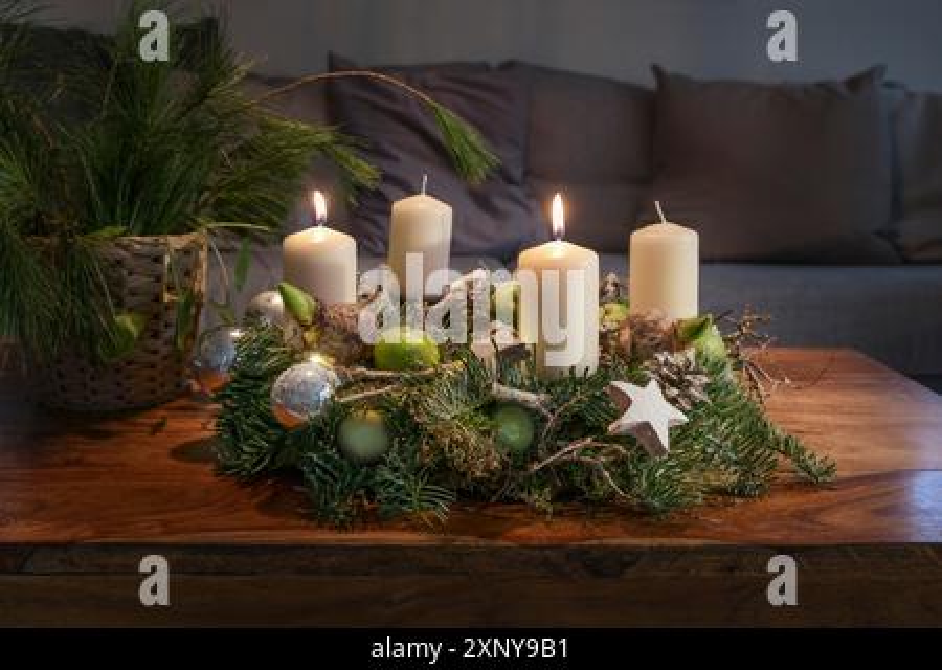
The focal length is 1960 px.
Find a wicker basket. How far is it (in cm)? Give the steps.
Pixel: (155, 348)
Endpoints: (88, 411), (193, 233)
Span in the image = √((193 - 88)² + (411 - 233)²) = 207 px
True span ≈ 18.8 cm
Depth = focal length × true span / span in the image = 1960 × 18.8 / 207 = 178.0 cm
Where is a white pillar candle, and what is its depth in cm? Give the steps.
Pixel: (559, 302)
Endpoints: (557, 193), (564, 373)
Span in the image = √((564 - 557)² + (373 - 193)²) = 180 px
True span ≈ 14.4 cm
Depth = focal length × true span / span in the image = 1960 × 14.4 / 180 = 156.8 cm
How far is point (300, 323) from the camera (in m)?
1.656
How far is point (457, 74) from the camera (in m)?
3.517
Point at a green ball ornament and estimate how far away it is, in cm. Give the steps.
Pixel: (405, 350)
Endpoints: (373, 350), (438, 352)
Span in the image = √((438 - 373)² + (352 - 350)²) = 65 px
True span ≈ 5.3 cm
Depth = focal length × true span / span in the image = 1960 × 5.3 / 65 = 159.8 cm
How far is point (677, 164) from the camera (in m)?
3.475
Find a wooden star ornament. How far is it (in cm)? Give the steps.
Pixel: (645, 415)
Endpoints: (614, 382), (668, 451)
Span in the image = √((668 - 614)² + (451 - 382)²) = 88 px
True span ≈ 6.6 cm
Depth = focal length × true span / span in the image = 1960 × 6.6 / 88 = 147.0 cm
